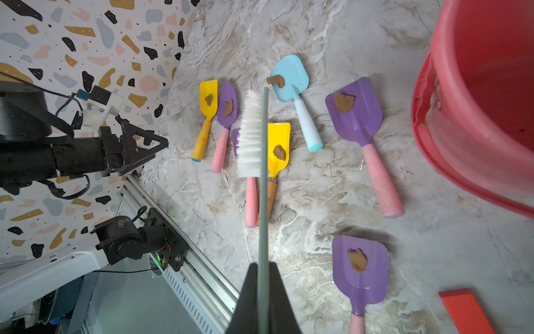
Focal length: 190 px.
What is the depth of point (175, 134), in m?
0.57
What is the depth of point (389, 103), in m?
0.29
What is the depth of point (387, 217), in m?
0.25
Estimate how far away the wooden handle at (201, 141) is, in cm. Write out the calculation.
Real size ≈ 11.0 cm
Edges: (195, 161), (208, 119)
Size in pixels = sqrt((208 - 195)^2 + (161 - 119)^2) = 44 px
Distance = focal length * real size / size in pixels = 190 * 11.0 / 44 = 47.5 cm
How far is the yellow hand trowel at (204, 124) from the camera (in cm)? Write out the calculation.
Real size ≈ 19.5 cm
Edges: (201, 159), (210, 80)
Size in pixels = sqrt((210 - 201)^2 + (159 - 80)^2) = 80 px
Distance = focal length * real size / size in pixels = 190 * 19.5 / 80 = 46.3 cm
